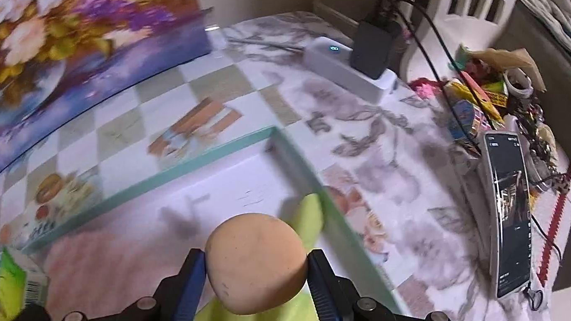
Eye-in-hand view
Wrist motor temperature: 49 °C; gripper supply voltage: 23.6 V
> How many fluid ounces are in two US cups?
16 fluid ounces
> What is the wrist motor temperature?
The wrist motor temperature is 49 °C.
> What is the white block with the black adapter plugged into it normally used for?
Supplying power to plugged-in devices
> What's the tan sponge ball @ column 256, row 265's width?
0.046 m
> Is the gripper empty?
No, it is holding a rounded tan object.
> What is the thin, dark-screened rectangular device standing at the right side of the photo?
A smartphone
